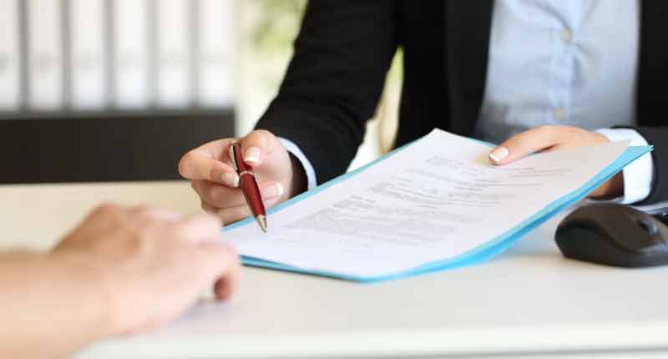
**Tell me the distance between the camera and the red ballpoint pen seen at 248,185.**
1.29 metres.

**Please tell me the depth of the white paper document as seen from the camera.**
1.25 metres.

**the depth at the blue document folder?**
1.14 metres.

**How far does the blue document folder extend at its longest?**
0.34 metres.

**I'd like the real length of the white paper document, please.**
0.34 metres.

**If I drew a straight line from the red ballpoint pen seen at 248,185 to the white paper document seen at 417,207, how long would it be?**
0.16 metres.

